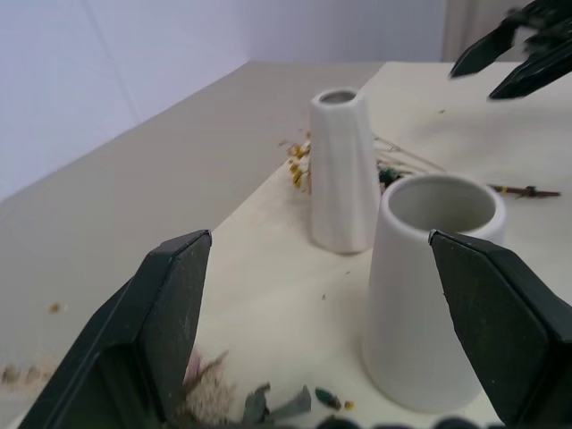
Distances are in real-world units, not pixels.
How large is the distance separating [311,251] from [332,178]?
0.086 m

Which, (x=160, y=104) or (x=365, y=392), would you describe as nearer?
(x=365, y=392)

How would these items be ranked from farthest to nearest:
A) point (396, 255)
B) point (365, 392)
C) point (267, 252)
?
point (267, 252) > point (365, 392) > point (396, 255)

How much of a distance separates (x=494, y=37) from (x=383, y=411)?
0.356 metres

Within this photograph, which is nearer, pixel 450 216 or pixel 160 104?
pixel 450 216

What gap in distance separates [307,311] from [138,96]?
0.597 m

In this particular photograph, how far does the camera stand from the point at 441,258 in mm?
96

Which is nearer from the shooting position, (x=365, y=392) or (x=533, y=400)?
(x=533, y=400)

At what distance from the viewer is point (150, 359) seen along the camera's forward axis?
0.203 feet

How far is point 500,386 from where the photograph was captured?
7.2 cm

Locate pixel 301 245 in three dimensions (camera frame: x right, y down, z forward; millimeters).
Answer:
(16, 31, 354)

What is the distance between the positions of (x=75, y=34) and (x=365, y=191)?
0.566m

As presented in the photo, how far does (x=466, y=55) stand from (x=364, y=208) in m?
0.200

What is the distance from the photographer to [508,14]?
1.105 ft

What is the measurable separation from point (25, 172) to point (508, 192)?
26.44 inches

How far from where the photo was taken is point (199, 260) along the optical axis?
91 millimetres

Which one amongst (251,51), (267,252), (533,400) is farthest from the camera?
(251,51)

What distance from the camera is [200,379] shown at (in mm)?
254

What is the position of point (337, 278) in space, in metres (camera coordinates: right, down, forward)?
(0.046, 0.056, 0.313)

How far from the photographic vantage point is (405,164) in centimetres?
43.6

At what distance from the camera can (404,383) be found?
0.669 feet

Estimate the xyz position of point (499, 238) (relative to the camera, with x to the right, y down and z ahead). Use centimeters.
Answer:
(9.6, 1.1, 15.7)

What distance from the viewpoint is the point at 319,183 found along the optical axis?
301mm
